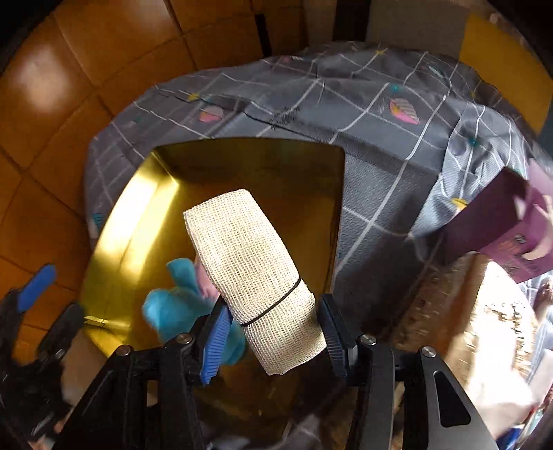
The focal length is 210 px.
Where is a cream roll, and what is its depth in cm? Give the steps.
Position in the image: (252, 273)
Edges: (224, 299), (292, 260)
Apparent span = √((292 - 224)² + (299 - 260)²) = 78 px
True span ≈ 4.1 cm
Depth = focal length × true span / apparent span = 210 × 4.1 / 78 = 11.0 cm
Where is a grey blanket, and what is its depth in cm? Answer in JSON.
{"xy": [380, 117], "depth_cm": 28.4}
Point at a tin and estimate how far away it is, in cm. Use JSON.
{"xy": [114, 238], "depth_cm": 23.3}
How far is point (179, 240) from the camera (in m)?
0.250
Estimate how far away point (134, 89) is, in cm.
50.0
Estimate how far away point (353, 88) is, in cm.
28.8
